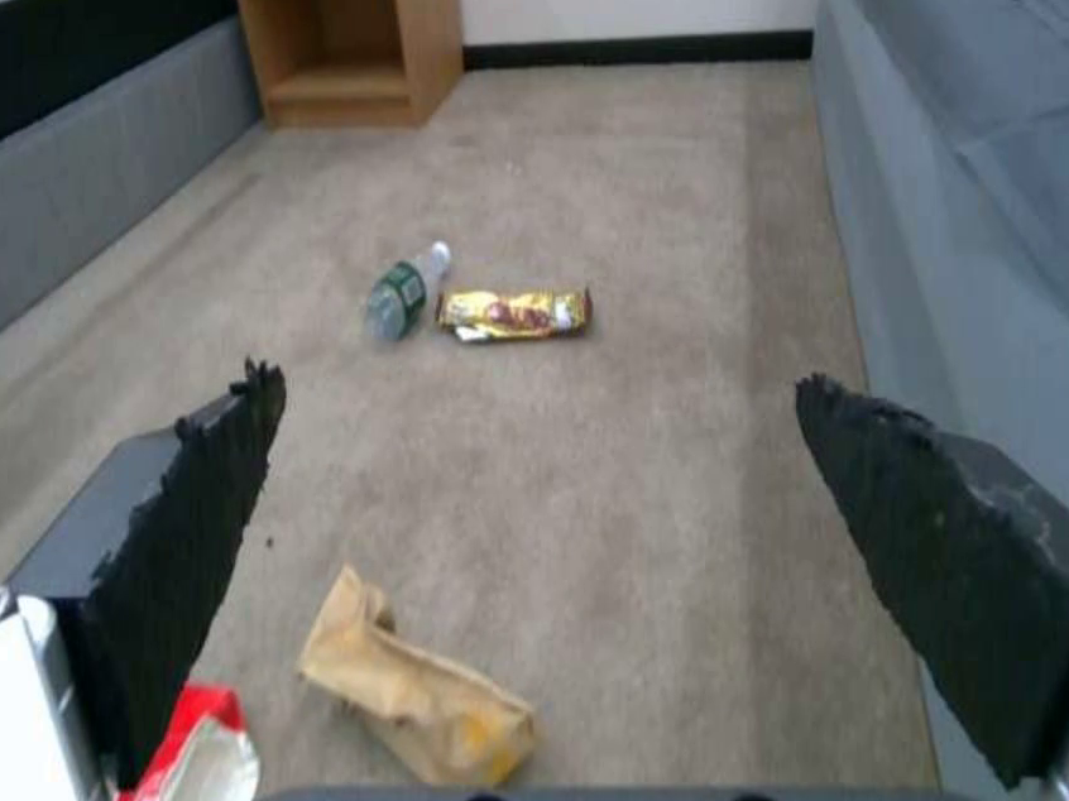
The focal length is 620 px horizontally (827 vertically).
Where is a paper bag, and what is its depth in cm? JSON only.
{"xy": [418, 694], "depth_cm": 42.7}
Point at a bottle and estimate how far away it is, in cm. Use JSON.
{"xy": [403, 293], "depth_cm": 81.7}
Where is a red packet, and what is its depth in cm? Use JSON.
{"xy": [191, 768], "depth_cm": 42.3}
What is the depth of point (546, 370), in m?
0.76
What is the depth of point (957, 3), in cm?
46.0
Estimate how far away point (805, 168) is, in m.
1.04
